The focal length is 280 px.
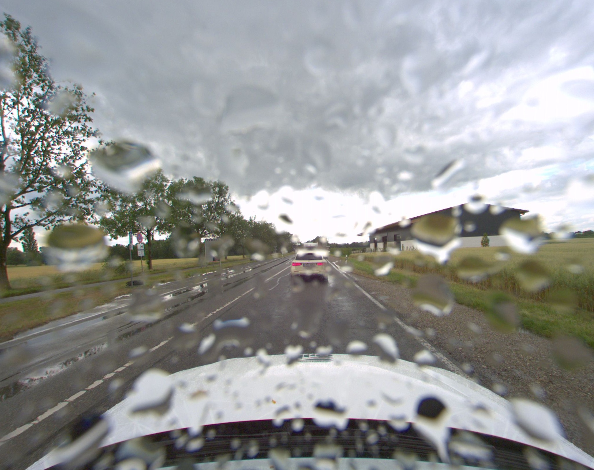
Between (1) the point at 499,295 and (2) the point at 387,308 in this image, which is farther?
(1) the point at 499,295

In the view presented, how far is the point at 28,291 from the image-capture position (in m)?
15.7

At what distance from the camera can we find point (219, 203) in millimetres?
43213

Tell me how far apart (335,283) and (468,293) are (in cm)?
539

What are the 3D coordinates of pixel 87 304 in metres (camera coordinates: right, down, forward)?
(-7.35, 2.44, 10.00)

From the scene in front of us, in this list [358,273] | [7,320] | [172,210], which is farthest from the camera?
[172,210]

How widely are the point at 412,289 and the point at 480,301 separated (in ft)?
10.0

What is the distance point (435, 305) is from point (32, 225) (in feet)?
69.2

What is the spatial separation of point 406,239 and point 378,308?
69.2m

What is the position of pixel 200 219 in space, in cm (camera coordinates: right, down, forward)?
(-1305, -197, 3883)

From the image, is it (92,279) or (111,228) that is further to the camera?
(111,228)

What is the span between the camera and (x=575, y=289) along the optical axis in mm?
7024

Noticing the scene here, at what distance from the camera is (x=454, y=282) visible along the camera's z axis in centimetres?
1238

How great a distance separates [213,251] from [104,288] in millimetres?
17252

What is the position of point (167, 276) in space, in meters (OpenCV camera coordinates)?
(-10.10, 3.26, 22.22)

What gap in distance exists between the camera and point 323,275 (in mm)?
12790

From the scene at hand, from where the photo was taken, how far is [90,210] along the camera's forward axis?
17.1 metres

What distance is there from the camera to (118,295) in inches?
492

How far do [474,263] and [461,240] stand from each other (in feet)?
183

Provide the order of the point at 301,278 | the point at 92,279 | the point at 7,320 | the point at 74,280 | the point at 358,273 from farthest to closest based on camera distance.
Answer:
the point at 92,279, the point at 74,280, the point at 358,273, the point at 301,278, the point at 7,320

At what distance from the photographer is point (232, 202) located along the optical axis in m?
43.2

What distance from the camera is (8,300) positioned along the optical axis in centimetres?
1264

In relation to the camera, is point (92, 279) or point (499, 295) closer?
point (499, 295)
